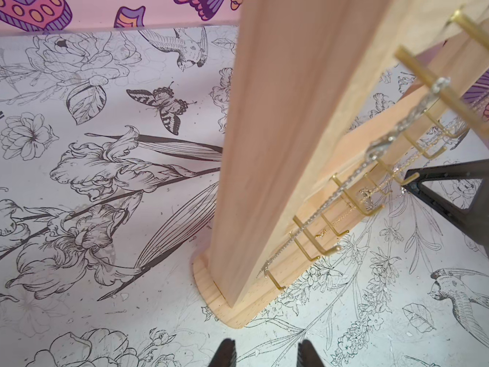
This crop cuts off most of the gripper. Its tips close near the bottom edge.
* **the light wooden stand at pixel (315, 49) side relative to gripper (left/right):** right
